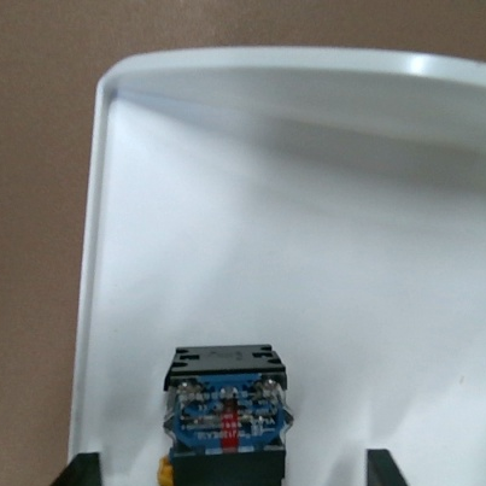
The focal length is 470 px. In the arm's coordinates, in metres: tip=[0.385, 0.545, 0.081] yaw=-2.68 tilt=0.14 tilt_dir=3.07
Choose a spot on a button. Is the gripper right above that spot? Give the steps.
Button: at (227, 464)
Where the gripper would land: (234, 461)
Error right in the image ≈ -0.004 m
Error up in the image ≈ 0.017 m
Image right, in the arm's axes = (cos(yaw), sin(yaw)) = (cos(-2.68), sin(-2.68)) = (-0.895, -0.445)
Image up, in the arm's axes = (-sin(yaw), cos(yaw)) = (0.445, -0.895)
Move = error right × image right + error up × image up = -0.004 × (-0.895, -0.445) + 0.017 × (0.445, -0.895) = (0.011, -0.013) m
Target = tip + move = (0.385, 0.545) + (0.011, -0.013) = (0.396, 0.532) m
Distance to move = √(0.011² + (-0.013)²) = 0.017 m
Lined up (within 0.02 m)? 0.017 < 0.02, so yes
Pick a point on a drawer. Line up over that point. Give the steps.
Drawer: at (358, 241)
Where the gripper would land: (234, 461)
Error right in the image ≈ 0.045 m
Error up in the image ≈ 0.076 m
Image right, in the arm's axes = (cos(yaw), sin(yaw)) = (cos(-2.68), sin(-2.68)) = (-0.895, -0.445)
Image up, in the arm's axes = (-sin(yaw), cos(yaw)) = (0.445, -0.895)
Move = error right × image right + error up × image up = 0.045 × (-0.895, -0.445) + 0.076 × (0.445, -0.895) = (-0.006, -0.088) m
Target = tip + move = (0.385, 0.545) + (-0.006, -0.088) = (0.379, 0.457) m
Distance to move = √((-0.006)² + (-0.088)²) = 0.088 m
Already lined up (within 0.02 m)? 0.088 ≥ 0.02, so no
